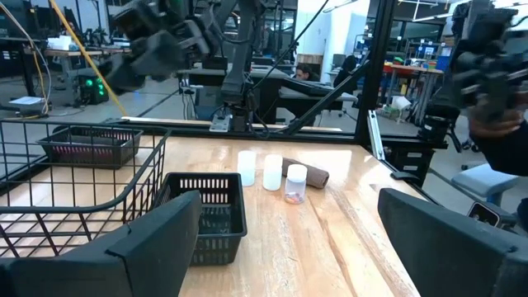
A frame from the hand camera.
1. Say whether the small black slotted bin at (207, 215) is left of the gripper.
yes
2. Vertical offset of the small black slotted bin at (207, 215) w.r.t. gripper axis, end-effector frame.
17.4cm down
